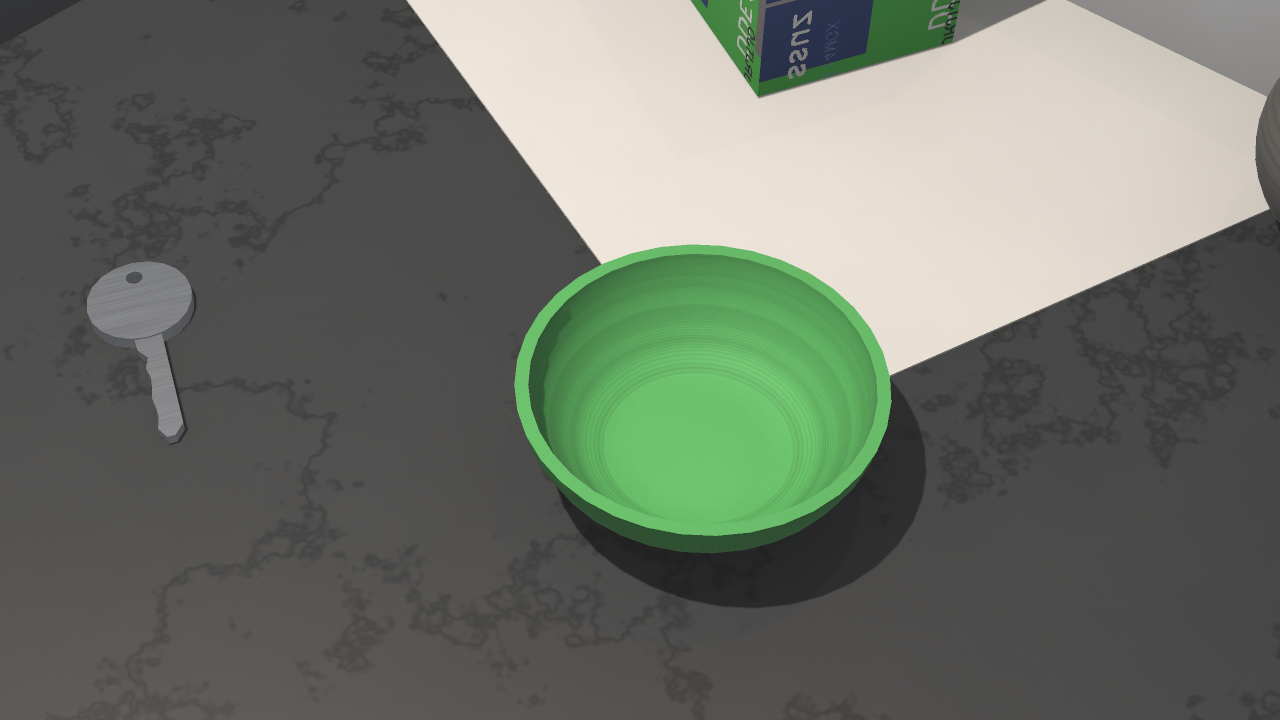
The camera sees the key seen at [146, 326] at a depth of 0.45 m.
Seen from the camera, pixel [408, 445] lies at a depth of 0.43 m.
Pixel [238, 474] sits 0.42 m from the camera.
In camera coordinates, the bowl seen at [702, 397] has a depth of 0.44 m.
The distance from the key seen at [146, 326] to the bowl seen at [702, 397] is 0.13 m.
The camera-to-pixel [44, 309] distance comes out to 0.46 m.
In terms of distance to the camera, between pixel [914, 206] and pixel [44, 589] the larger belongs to pixel [914, 206].
